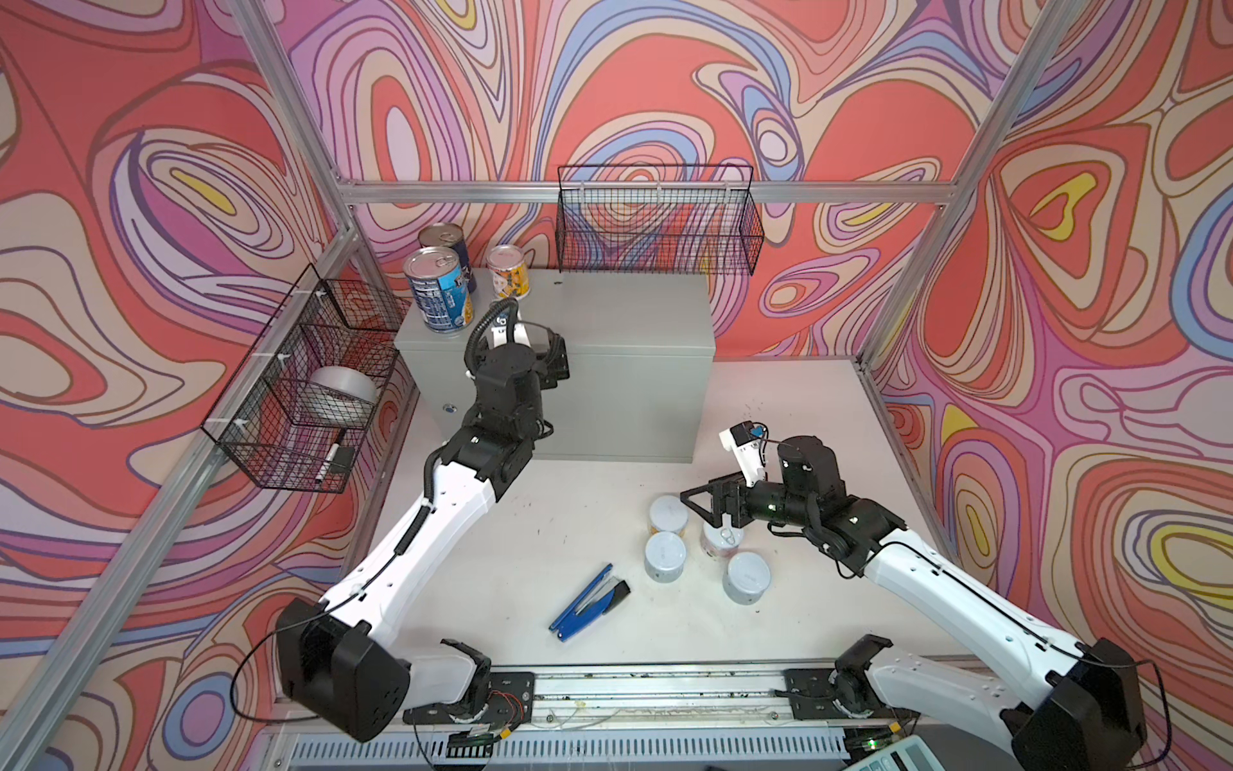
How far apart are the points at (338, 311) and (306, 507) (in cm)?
36.1
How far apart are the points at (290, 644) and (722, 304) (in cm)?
104.0
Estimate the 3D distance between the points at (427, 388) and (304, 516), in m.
0.308
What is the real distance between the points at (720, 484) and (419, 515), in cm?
39.4
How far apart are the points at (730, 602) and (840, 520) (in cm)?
35.2
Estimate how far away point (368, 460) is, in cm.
103.8
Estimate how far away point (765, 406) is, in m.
1.151
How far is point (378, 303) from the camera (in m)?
1.076
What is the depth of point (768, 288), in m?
1.138
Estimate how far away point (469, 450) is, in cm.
53.1
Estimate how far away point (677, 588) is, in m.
0.862
